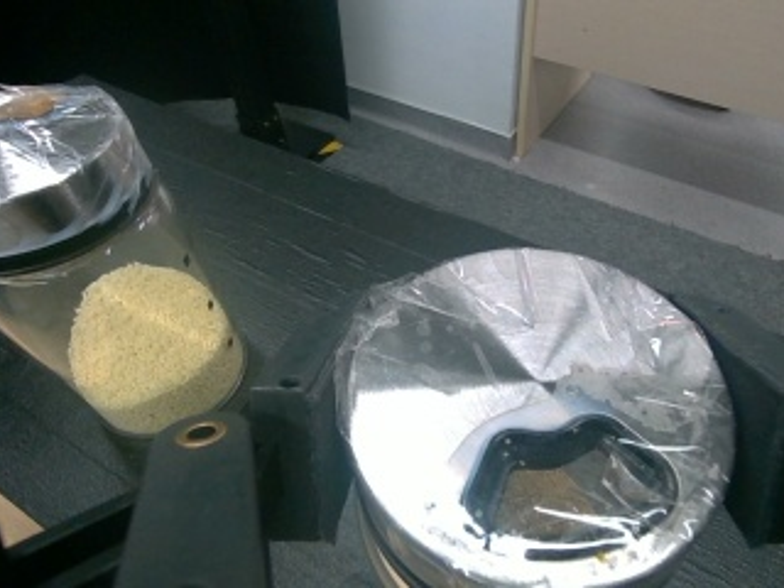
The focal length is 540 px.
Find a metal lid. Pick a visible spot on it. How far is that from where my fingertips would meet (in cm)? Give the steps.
Where the fingertips would meet: at (514, 326), depth ≈ 11.2 cm
Metal lid: at (535, 407), depth ≈ 8.2 cm
Ahead = object depth − fingertip depth = 8.2 − 11.2 = -3.0 cm
Right of the fingertips ≈ 0.1 cm
Down from the fingertips ≈ 1.1 cm
Straight-line distance = √(ahead² + right² + down²) = √((-3.0)² + 0.1² + 1.1²) = 3.2 cm
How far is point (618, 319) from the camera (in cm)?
9.4
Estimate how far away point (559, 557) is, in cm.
7.0
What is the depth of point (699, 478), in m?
0.077
